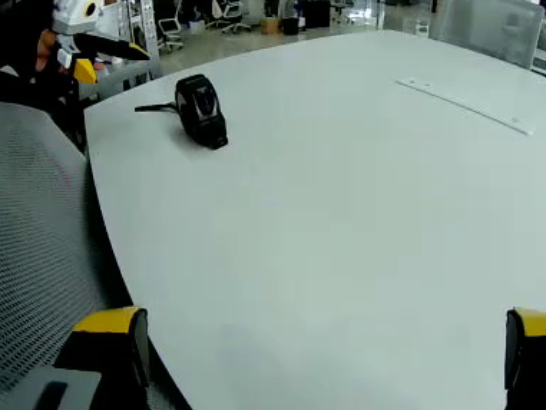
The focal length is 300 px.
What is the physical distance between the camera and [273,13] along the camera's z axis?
4381mm

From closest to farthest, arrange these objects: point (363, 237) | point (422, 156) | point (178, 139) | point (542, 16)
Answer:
point (363, 237)
point (422, 156)
point (178, 139)
point (542, 16)

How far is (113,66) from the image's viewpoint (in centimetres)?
107.2

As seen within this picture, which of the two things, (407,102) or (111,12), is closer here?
(407,102)

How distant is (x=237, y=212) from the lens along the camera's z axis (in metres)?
0.313

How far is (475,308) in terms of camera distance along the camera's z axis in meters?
0.198

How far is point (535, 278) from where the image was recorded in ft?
0.661

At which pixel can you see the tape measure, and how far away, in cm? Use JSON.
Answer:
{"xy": [201, 108], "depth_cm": 38.0}

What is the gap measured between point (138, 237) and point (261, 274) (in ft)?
0.458

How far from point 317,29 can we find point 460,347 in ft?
16.718

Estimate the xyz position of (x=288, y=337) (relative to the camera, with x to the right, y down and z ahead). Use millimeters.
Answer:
(9, 98, 209)

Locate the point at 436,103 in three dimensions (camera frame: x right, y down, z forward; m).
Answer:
(0.304, -0.187, 0.488)

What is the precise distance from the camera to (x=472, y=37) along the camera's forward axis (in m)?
0.846

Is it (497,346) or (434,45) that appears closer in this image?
(497,346)

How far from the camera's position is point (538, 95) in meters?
0.538

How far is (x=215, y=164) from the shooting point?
0.383m

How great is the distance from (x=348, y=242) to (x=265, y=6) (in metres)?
5.327

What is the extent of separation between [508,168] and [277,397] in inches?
15.70
